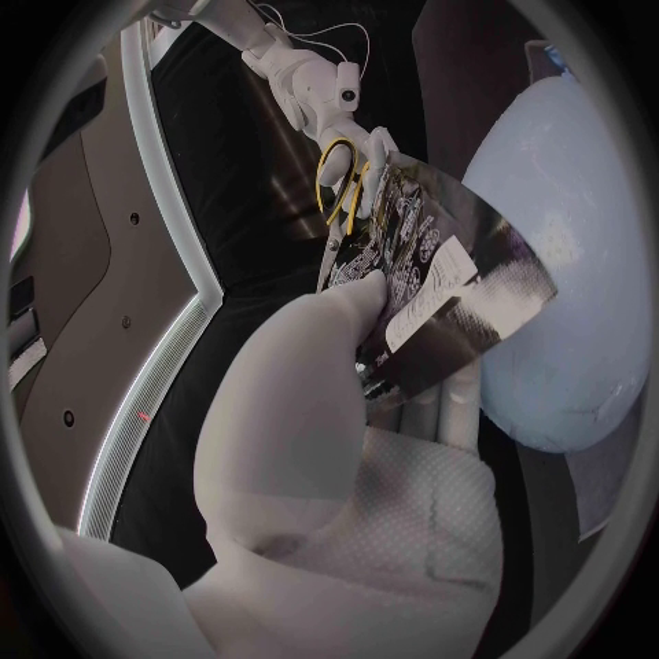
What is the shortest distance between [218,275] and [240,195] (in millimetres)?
606

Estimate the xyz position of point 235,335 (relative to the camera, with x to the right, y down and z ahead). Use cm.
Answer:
(-62.8, 3.1, 113.2)

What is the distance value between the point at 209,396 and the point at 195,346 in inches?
19.48

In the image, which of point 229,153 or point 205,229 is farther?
point 205,229

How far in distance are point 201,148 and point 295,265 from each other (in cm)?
87.1

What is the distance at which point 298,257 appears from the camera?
1.224 meters

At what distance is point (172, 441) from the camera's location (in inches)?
28.13

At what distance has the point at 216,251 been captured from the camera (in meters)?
1.204

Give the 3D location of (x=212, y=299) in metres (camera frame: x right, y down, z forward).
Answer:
(-0.958, -0.191, 1.319)

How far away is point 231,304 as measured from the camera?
1397 mm

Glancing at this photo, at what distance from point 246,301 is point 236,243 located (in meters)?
0.361

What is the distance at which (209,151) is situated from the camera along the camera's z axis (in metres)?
0.750

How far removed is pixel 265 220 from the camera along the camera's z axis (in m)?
1.058

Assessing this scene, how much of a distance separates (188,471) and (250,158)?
4.248 feet

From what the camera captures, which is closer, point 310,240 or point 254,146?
point 254,146

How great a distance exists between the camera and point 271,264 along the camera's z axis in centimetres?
126.7

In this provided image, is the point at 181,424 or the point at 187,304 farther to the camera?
the point at 187,304

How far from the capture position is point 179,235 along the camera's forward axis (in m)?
0.959

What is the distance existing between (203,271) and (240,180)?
64.2cm

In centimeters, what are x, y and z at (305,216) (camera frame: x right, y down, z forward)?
(-15.6, -54.7, 104.4)

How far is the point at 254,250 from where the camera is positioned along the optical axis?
120.2 cm
